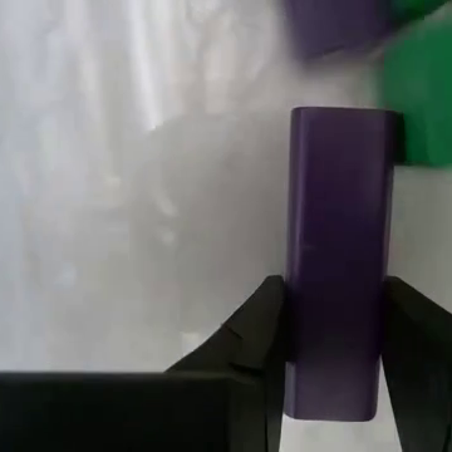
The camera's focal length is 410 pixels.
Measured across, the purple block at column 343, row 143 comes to 21 mm.
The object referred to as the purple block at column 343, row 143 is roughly 67 mm long.
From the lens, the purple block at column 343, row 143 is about 85 mm away.
